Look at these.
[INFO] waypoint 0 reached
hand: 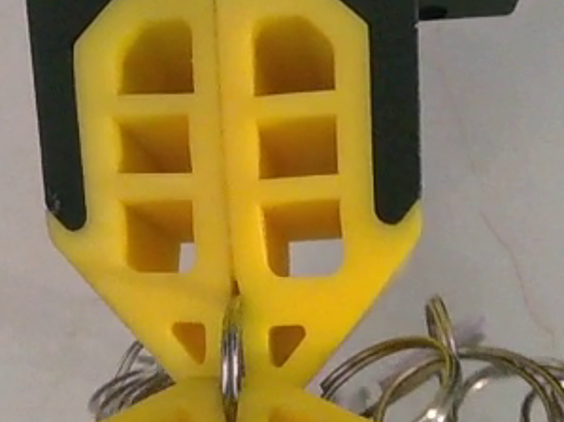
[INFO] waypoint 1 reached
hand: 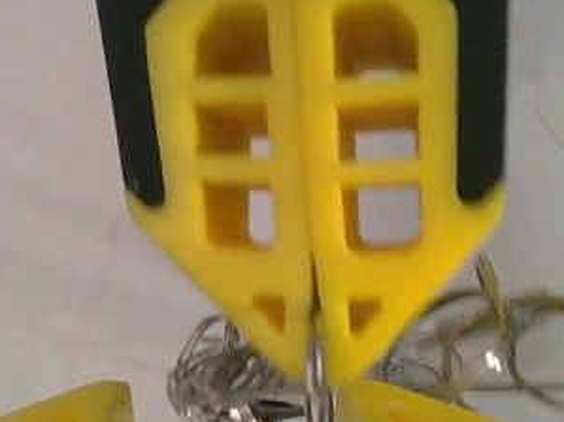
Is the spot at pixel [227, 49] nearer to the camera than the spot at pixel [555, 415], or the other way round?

The spot at pixel [227, 49]

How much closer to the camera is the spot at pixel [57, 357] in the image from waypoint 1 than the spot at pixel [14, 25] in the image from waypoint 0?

6 cm

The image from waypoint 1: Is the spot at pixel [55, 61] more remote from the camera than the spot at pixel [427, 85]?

Yes

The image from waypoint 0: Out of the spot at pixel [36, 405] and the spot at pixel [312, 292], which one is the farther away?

The spot at pixel [36, 405]

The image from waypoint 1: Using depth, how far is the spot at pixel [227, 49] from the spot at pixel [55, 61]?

Around 25 cm

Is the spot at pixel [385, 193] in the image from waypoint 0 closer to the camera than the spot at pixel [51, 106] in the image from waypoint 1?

Yes

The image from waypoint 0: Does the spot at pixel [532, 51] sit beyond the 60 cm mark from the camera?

No

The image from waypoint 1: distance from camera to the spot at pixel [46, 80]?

Around 32 cm

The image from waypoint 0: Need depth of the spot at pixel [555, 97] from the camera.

Around 29 cm

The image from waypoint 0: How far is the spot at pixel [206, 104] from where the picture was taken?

Around 10 cm

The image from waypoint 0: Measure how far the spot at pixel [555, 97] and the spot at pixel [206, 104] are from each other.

Around 23 cm

